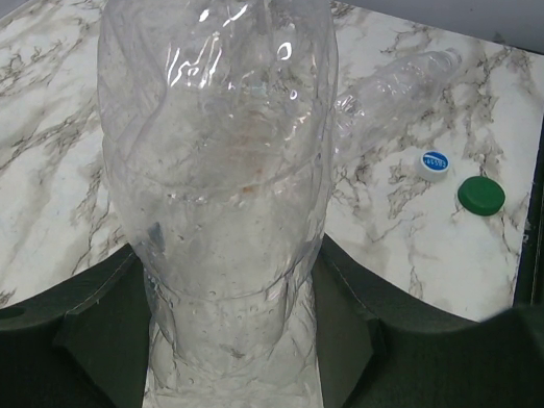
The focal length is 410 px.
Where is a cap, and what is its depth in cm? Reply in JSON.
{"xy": [480, 193], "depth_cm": 38.9}
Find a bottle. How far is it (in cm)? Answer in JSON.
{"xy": [219, 54], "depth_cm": 8.9}
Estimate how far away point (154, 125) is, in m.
0.090
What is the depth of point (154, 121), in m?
0.090
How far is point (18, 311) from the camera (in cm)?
7.7
